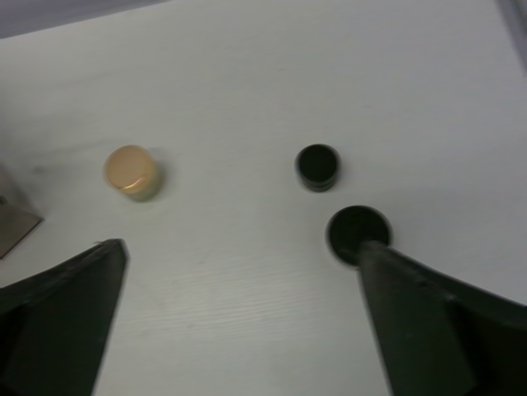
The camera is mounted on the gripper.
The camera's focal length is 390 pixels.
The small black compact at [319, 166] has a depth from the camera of 42cm.
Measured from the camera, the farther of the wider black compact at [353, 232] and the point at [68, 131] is the point at [68, 131].
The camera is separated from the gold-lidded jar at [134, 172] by 44cm.
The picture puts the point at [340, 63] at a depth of 49cm.
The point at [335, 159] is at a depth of 42cm.
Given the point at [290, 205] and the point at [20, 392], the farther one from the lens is the point at [290, 205].
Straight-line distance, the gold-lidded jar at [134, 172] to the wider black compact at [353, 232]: 25cm.
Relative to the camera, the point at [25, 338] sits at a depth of 8cm.
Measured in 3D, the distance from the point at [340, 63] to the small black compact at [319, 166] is 16cm.
